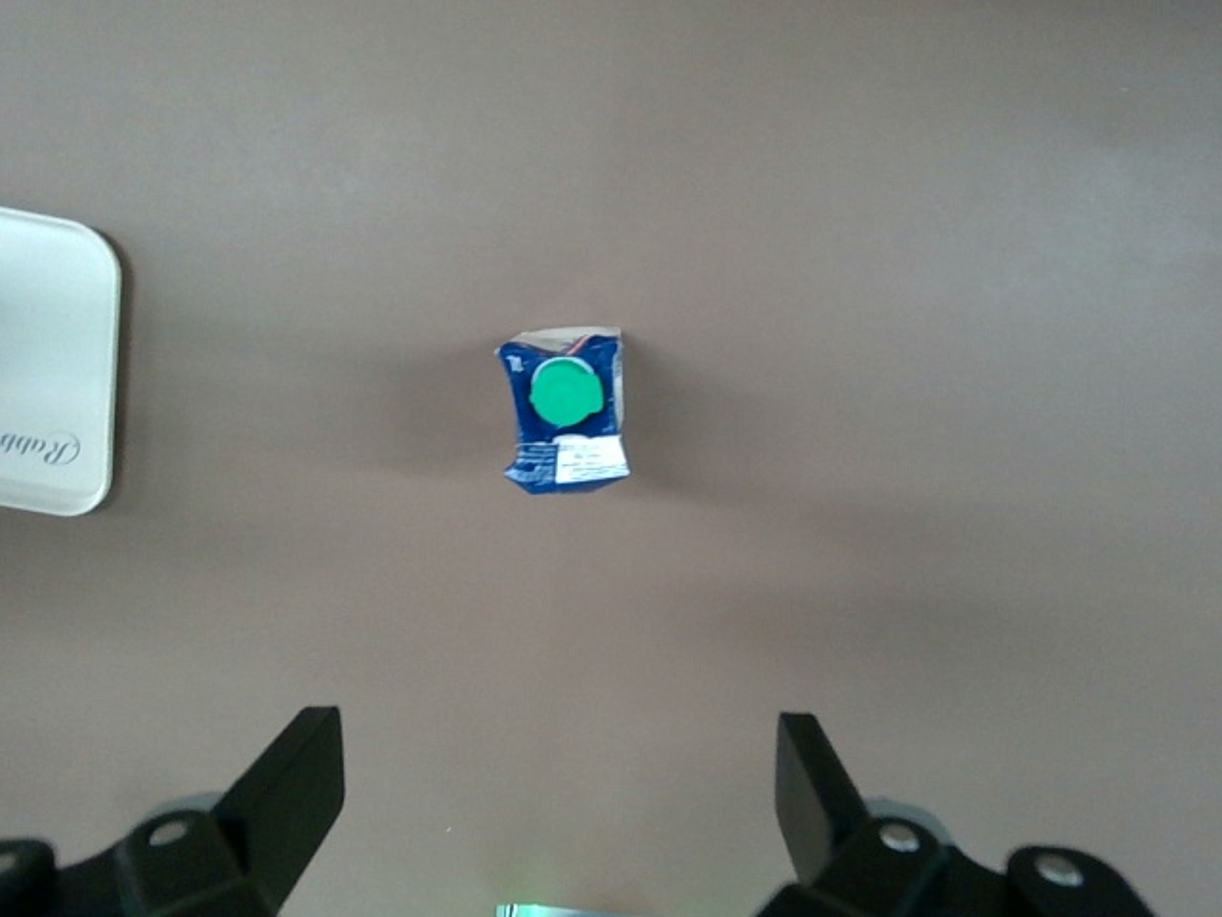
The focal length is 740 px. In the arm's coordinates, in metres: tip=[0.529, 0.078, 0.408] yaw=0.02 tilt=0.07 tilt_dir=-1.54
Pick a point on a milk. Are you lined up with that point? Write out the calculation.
Milk: at (564, 409)
Going straight down, the gripper lands at: (595, 439)
Gap right in the picture ~ -0.011 m
Gap up in the picture ~ 0.047 m
Picture right, in the arm's axes = (cos(yaw), sin(yaw)) = (cos(0.02), sin(0.02)) = (1.000, 0.020)
Picture up, in the arm's axes = (-sin(yaw), cos(yaw)) = (-0.020, 1.000)
Move = gap right * picture right + gap up * picture up = -0.011 * (1.000, 0.020) + 0.047 * (-0.020, 1.000) = (-0.012, 0.047) m
New position = tip + move = (0.529, 0.078) + (-0.012, 0.047) = (0.517, 0.125) m
Distance to move = sqrt((-0.012)**2 + 0.047**2) = 0.049 m
Lined up (within 0.02 m)? 0.049 >= 0.02, so no
